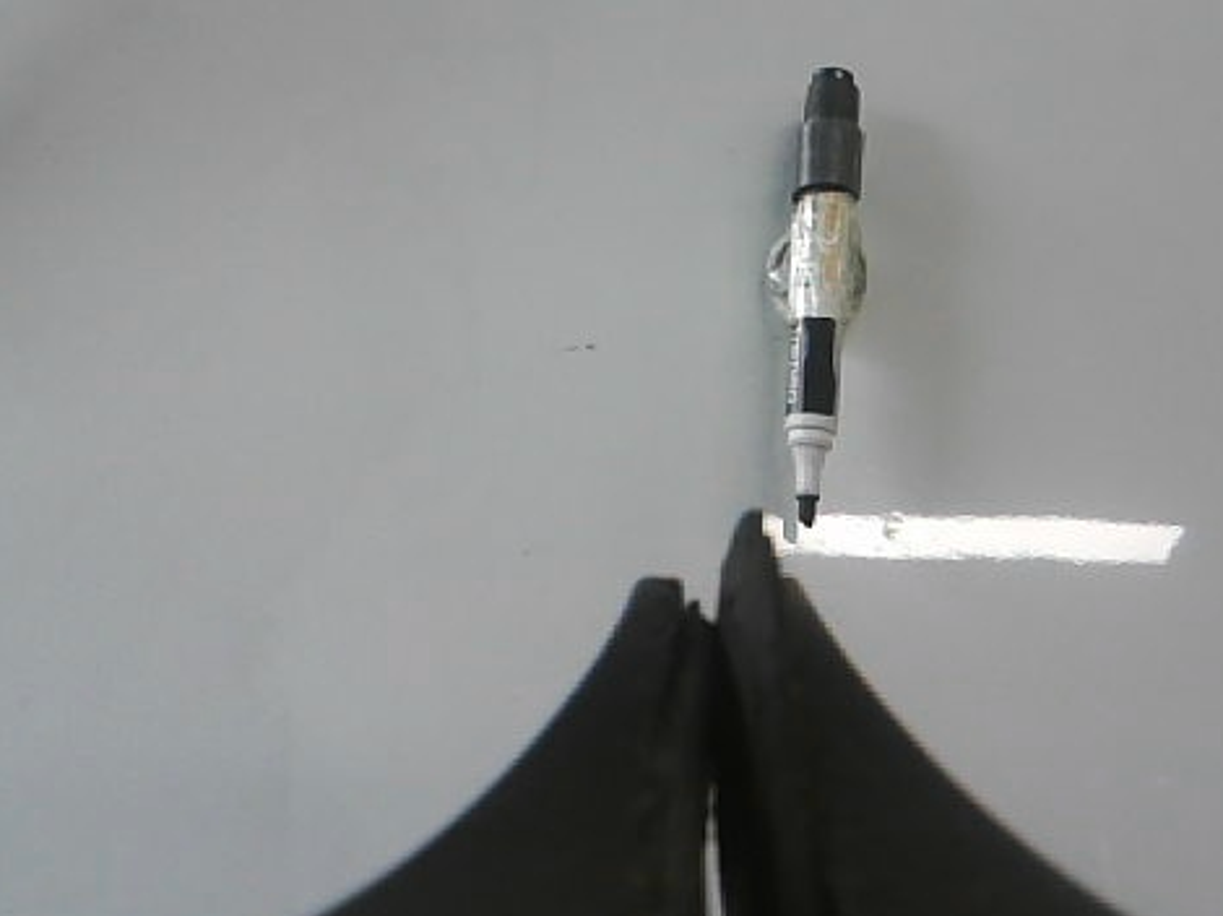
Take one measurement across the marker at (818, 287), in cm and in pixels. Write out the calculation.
Physical size ~ 11.9 cm
Endpoints: (814, 74), (822, 472)
Size in pixels = sqrt((822 - 814)**2 + (472 - 74)**2) = 398 px
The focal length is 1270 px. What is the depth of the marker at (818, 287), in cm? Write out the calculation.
Depth = focal length * physical size / size in pixels = 1270 * 11.9 / 398 = 38.0 cm
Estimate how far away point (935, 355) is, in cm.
38.5
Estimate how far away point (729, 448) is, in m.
0.38
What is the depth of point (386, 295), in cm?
38.5
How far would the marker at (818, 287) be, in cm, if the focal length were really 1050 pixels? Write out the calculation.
Depth = focal length * physical size / size in pixels = 1050 * 11.9 / 398 = 31.4 cm
